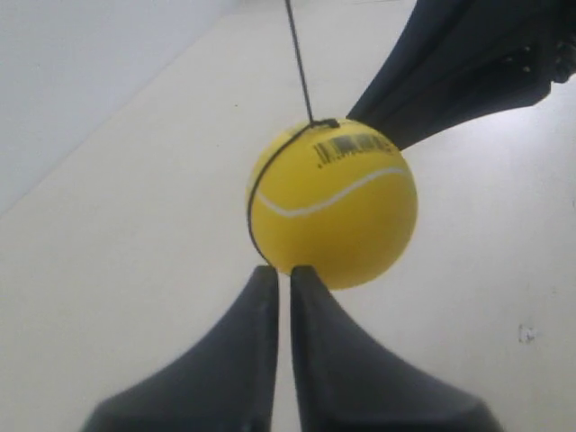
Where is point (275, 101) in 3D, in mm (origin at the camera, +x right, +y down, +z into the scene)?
(-12, -108, 503)

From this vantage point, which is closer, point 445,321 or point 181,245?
point 445,321

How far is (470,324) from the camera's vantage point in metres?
0.260

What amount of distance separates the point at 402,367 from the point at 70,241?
0.388 metres

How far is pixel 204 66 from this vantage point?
2.026 ft

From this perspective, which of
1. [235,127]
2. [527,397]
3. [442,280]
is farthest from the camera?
[235,127]

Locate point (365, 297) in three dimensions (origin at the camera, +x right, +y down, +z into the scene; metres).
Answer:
(0.051, 0.066, 0.287)

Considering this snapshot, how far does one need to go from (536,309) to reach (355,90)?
29.4cm

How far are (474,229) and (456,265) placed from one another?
0.113ft

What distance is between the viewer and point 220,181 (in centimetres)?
41.6

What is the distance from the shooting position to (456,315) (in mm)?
266

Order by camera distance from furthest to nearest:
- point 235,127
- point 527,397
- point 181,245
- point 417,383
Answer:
point 235,127
point 181,245
point 527,397
point 417,383

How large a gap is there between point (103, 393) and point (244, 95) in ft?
1.163

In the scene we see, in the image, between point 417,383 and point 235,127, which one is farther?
point 235,127

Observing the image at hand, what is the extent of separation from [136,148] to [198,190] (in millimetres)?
126

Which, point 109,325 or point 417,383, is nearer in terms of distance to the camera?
point 417,383

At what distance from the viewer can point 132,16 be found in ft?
1.854

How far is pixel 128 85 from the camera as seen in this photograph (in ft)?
1.898

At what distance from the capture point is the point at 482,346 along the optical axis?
0.249 m

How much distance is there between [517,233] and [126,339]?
0.275 m

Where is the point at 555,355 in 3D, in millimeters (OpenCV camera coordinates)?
(143, 85, 237)

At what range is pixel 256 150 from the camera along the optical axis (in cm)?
44.0

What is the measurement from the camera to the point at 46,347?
314 mm
